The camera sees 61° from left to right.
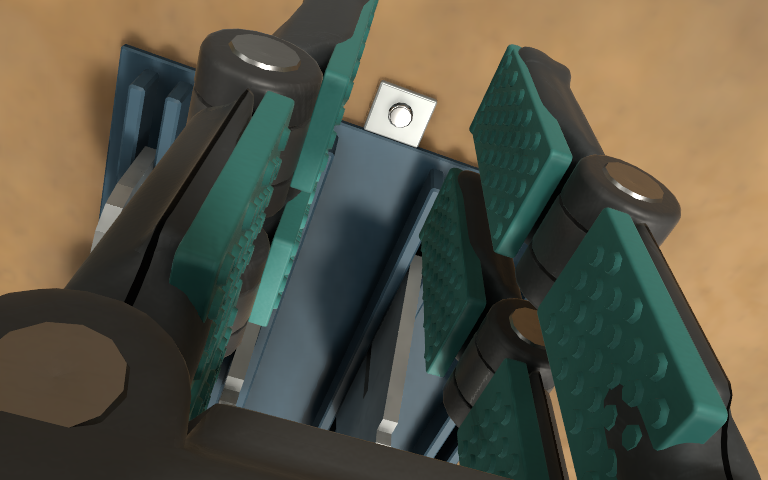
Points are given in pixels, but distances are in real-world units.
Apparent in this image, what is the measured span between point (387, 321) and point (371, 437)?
5.7 cm

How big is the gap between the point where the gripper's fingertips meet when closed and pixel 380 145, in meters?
0.14

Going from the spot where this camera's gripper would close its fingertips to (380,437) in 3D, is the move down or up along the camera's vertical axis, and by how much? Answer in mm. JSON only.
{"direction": "down", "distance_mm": 90}

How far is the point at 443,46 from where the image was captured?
9.79 inches

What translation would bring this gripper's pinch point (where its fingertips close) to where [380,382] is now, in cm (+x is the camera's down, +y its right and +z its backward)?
(7.3, -0.4, -14.2)

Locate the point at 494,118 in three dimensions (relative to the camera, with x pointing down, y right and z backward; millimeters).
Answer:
(-23, 21, -125)

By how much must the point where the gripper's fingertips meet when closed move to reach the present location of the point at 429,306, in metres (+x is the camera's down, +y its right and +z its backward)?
(0.028, 0.006, -0.003)

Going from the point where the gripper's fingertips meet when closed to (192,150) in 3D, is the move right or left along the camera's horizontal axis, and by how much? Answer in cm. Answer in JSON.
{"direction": "left", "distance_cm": 2.3}

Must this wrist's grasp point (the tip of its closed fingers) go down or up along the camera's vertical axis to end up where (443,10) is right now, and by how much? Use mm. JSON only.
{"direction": "up", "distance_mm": 70}

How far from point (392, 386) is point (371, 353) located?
0.174ft

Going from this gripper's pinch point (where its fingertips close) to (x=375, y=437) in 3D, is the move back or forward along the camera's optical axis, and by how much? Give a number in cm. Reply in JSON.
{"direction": "forward", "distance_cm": 12.1}

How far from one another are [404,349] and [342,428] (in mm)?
77

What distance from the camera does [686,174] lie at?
0.28 m

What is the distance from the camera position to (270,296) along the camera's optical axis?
113mm

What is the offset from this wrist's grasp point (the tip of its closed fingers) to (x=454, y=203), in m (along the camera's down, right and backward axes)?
(0.007, 0.012, -0.009)

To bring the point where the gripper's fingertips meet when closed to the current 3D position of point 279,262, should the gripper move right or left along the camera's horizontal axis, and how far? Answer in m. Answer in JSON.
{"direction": "left", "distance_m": 0.020}

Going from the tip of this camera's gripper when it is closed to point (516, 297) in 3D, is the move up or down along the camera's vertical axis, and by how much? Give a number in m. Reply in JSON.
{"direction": "down", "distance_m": 0.025}

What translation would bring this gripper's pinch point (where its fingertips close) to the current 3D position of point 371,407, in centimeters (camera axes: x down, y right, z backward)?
(8.4, -0.8, -14.3)

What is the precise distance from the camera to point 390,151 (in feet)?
0.89

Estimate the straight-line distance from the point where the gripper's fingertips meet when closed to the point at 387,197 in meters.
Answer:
0.15
